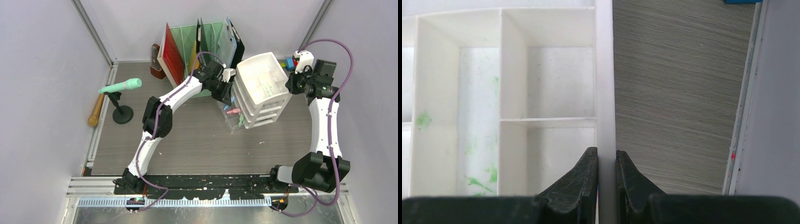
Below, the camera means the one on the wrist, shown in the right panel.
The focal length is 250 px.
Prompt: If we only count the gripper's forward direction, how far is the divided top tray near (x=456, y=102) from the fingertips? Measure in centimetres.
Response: 4.5cm

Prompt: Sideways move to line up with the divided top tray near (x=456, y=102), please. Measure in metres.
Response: left by 0.109m

